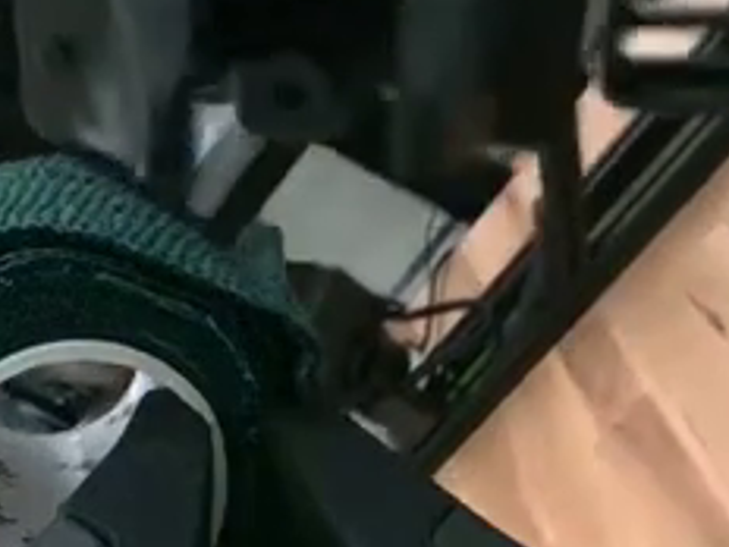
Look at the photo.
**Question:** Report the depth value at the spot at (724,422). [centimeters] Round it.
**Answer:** It's about 55 centimeters away.

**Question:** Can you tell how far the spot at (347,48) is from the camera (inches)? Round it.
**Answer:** Somewhere near 8 inches.

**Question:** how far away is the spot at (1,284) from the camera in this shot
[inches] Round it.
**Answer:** The camera is 4 inches from the spot at (1,284).

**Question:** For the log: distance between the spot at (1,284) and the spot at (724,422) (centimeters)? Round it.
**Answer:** 50 centimeters or so.

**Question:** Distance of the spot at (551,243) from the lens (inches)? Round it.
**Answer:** That's 26 inches.

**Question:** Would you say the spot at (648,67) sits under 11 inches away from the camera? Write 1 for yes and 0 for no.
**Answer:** 1

